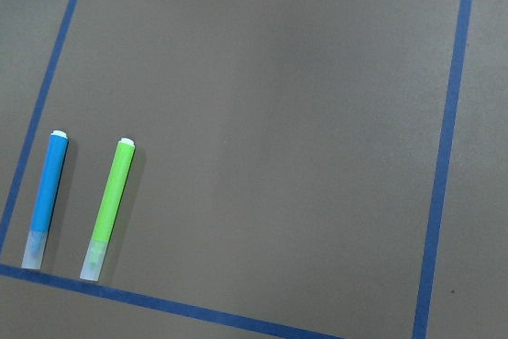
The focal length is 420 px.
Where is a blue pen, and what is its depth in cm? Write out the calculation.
Position in the image: (57, 145)
Edges: (30, 268), (60, 131)
Size in pixels = sqrt((60 - 30)^2 + (268 - 131)^2) = 140 px
Actual size: about 13.2 cm
Depth = focal length * actual size / size in pixels = 420 * 13.2 / 140 = 39.6 cm
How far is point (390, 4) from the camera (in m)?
0.396
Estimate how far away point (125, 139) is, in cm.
39.7
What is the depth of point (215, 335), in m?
0.357
